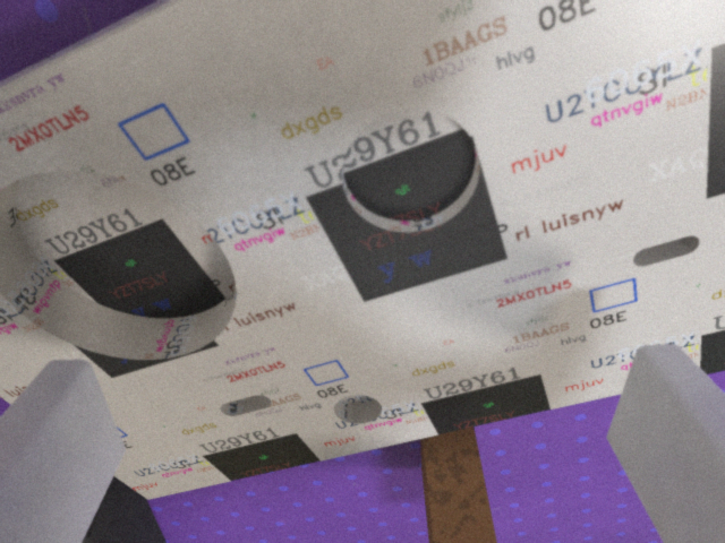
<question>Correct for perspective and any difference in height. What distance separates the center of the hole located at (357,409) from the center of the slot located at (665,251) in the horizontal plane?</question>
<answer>7.5 cm.</answer>
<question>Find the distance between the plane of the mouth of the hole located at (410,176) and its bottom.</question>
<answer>0.4 cm.</answer>
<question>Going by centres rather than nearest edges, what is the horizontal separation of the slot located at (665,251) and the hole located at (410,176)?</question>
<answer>5.0 cm.</answer>
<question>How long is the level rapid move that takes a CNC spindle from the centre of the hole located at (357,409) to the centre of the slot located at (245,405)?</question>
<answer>2.7 cm.</answer>
